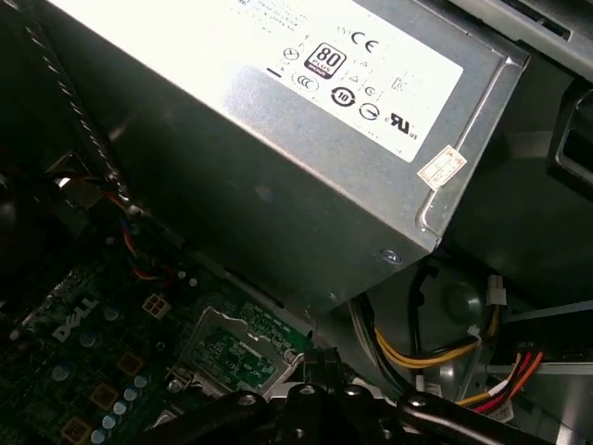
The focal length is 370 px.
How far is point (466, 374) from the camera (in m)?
0.23
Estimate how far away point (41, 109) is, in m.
0.15
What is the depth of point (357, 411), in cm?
10.2
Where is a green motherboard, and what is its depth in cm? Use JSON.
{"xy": [118, 349], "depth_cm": 19.4}
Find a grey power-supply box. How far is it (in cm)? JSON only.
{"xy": [306, 138], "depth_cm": 9.3}
